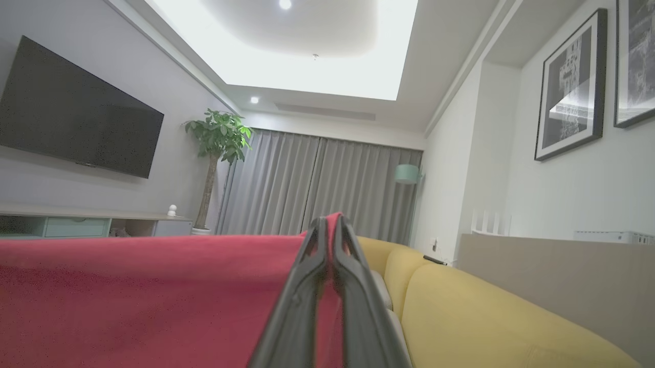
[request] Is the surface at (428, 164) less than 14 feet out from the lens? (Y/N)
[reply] Y.
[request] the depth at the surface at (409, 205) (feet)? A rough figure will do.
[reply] Approx. 12 feet.
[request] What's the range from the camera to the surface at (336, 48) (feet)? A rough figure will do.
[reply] Approx. 8 feet.
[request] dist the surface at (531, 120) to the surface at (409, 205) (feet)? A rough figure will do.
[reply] Approx. 7 feet.
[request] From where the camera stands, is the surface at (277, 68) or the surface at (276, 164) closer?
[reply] The surface at (277, 68).
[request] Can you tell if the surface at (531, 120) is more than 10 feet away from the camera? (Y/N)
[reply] N.
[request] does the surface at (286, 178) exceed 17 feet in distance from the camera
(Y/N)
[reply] N.
